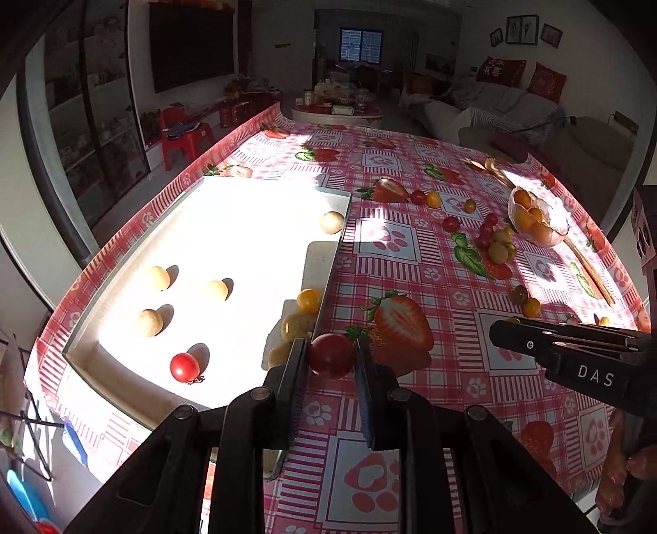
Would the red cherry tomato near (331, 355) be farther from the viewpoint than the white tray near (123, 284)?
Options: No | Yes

No

